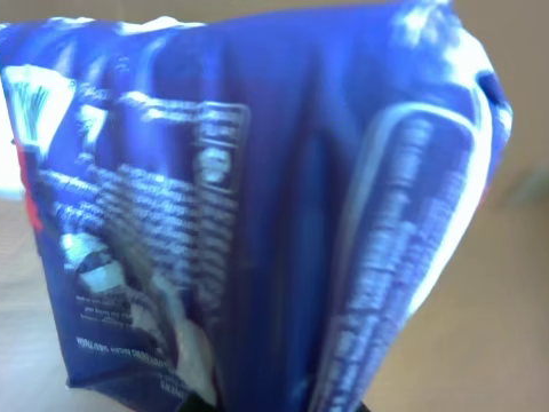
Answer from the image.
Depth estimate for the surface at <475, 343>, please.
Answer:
Roughly 55.7 cm.
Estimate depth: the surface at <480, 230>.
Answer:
Roughly 64.8 cm.
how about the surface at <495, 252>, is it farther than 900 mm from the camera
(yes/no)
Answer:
No.
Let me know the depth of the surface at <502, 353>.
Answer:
Roughly 57.4 cm.
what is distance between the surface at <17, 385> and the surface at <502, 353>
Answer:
Roughly 63.7 cm.
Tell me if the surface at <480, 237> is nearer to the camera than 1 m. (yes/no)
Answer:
Yes.
